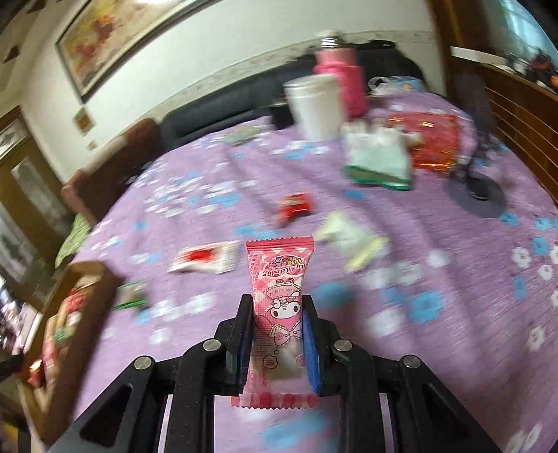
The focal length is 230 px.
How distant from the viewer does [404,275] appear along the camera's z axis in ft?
0.497

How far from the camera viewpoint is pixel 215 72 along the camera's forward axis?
1370 millimetres

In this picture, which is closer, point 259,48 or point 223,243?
point 223,243

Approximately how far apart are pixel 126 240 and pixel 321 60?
49.9 centimetres

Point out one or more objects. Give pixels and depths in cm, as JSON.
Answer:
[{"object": "pale yellow packet", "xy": [352, 240], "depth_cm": 17.8}, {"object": "red-and-white sachet", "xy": [207, 259], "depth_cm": 23.0}, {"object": "small red packet", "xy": [294, 206], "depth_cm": 23.6}, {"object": "counter", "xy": [464, 283], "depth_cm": 12.6}, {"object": "pink snack packet", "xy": [279, 301], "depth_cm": 10.6}]

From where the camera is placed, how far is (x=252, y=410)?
4.52 inches

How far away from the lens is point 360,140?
28.7 cm

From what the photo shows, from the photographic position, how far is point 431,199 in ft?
0.643

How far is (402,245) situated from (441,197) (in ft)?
0.274

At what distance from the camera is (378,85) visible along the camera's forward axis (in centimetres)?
104.4

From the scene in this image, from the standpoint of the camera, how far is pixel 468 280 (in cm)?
12.6

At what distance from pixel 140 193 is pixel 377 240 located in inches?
22.10

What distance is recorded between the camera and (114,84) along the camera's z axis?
1.384 m

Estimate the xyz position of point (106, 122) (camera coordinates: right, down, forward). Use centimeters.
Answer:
(-173.8, -109.9, 165.7)

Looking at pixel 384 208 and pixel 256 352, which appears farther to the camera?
pixel 384 208

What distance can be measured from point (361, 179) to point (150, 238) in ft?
1.012

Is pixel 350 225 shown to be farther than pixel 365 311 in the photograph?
Yes

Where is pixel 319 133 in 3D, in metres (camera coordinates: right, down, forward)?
(0.065, -0.149, 0.342)
